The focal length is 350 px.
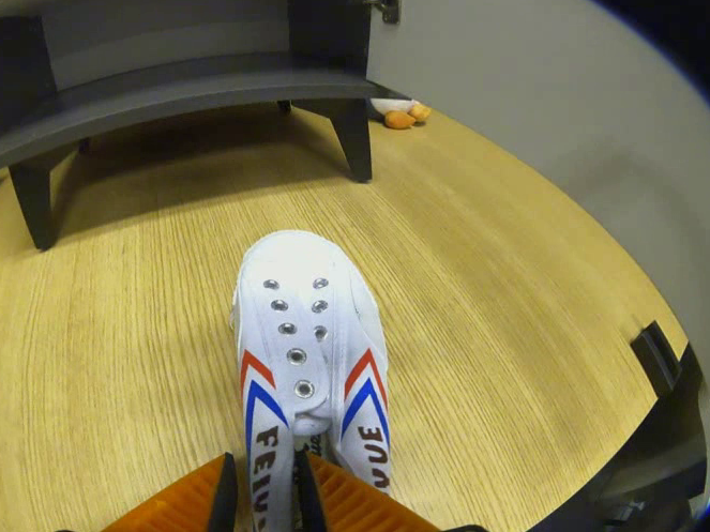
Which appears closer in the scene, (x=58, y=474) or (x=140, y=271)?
(x=58, y=474)

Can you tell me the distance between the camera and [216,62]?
0.992 feet

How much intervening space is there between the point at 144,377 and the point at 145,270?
93 mm

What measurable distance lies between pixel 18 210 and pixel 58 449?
318 millimetres

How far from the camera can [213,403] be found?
153mm

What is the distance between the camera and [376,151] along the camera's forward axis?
0.394m

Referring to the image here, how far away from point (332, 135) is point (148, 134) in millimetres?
238

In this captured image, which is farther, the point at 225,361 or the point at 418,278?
the point at 418,278

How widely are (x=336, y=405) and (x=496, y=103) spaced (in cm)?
18.8

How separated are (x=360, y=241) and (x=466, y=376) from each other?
0.135 meters

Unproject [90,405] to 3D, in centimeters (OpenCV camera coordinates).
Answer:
(-13.9, 8.3, 13.4)

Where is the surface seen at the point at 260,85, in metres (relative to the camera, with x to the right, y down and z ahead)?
(-0.055, -0.149, 0.211)

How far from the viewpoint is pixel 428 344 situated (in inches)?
8.27

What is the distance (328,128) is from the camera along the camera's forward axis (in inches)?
16.67

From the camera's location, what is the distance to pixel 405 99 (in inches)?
10.23

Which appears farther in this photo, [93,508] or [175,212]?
[175,212]

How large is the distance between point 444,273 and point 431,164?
198 mm

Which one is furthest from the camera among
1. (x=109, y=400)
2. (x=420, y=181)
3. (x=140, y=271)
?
(x=420, y=181)

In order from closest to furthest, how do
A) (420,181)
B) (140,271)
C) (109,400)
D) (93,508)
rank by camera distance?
(93,508), (109,400), (140,271), (420,181)

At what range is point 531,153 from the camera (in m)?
0.153

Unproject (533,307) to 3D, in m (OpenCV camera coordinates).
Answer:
(0.145, 0.031, 0.254)

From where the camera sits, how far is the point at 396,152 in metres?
0.401

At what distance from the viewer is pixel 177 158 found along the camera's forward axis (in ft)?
1.077
